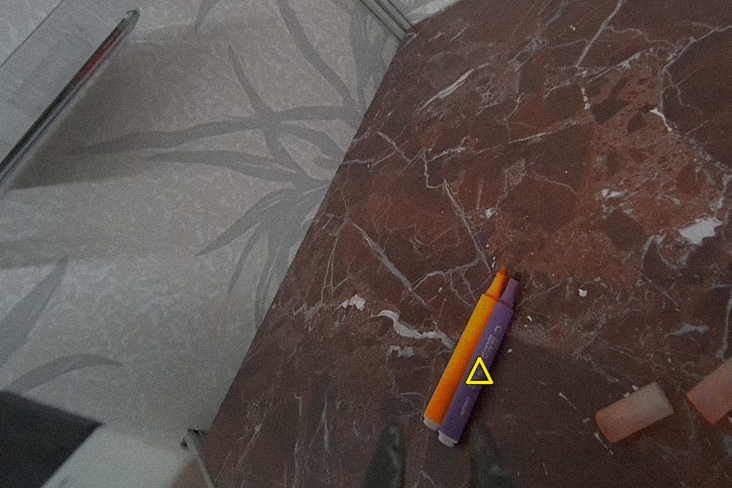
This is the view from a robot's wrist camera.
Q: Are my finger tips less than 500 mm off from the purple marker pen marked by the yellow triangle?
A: Yes
